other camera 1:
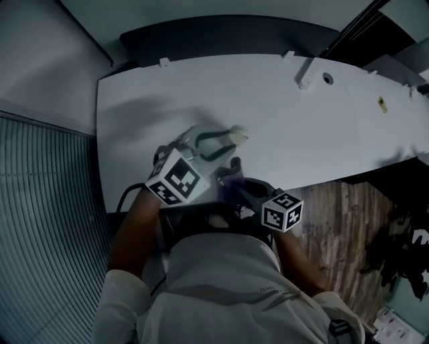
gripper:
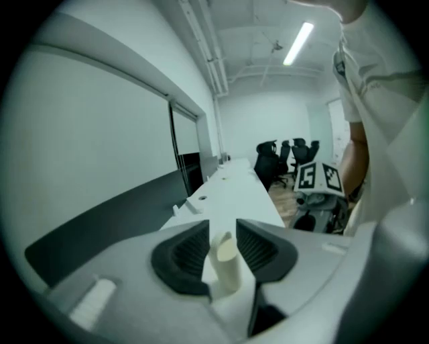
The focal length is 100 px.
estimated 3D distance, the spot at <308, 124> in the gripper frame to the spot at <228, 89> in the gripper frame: 2.7 m
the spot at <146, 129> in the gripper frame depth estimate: 0.6 m
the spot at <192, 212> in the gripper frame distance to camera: 0.6 m
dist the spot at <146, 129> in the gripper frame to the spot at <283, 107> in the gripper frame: 3.5 m
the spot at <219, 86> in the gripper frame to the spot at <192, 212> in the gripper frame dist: 2.9 m
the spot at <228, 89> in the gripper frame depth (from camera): 2.6 m
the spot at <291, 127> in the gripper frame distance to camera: 2.5 m
